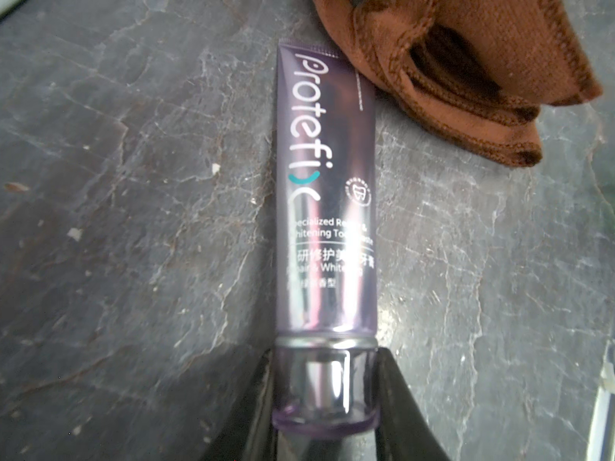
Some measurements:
Q: What is the true 3D distance from the tube at pixel x=326, y=179 to the folded cloth at pixel x=471, y=72 (cm)?
A: roughly 10.9 cm
Q: Estimate the distance from the camera to the spot at x=280, y=69. I need it in cm.
A: roughly 11.4 cm
Q: How far is the folded cloth at pixel x=471, y=72 from where the picture was taken (cm)?
A: roughly 13.3 cm
Q: Straight-line distance, the spot at x=374, y=361 to the spot at x=145, y=184 (cm)?
A: roughly 10.6 cm
Q: What depth does the camera see the spot at x=381, y=393 at (cm)?
A: roughly 7.7 cm
Q: So how far is the spot at x=280, y=69 from the spot at x=206, y=437 (cm)?
A: roughly 13.7 cm
Q: What is the true 3D distance from the spot at x=546, y=56 to the spot at x=381, y=393 (cm)?
A: roughly 13.6 cm
